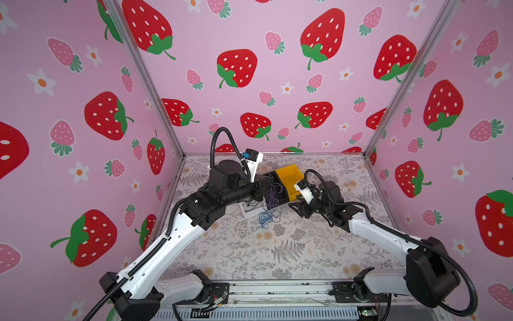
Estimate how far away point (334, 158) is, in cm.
122.0
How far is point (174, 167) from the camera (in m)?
1.21
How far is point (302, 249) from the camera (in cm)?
86.1
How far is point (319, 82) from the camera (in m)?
0.93
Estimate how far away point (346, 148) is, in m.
1.25
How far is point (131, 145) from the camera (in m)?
0.82
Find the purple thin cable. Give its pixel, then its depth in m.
(266, 188), 0.616 m
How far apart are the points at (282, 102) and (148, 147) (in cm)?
69.5
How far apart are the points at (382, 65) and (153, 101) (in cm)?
108.1
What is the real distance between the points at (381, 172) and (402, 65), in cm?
55.0
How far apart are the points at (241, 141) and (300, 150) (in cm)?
38.4
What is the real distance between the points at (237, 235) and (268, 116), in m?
0.64
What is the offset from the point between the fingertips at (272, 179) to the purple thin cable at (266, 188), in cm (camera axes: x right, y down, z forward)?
-2.2, 2.8, -2.9
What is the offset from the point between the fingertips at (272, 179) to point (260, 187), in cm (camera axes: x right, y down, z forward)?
-3.8, 1.7, -9.8
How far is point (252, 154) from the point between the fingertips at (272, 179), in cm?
13.9
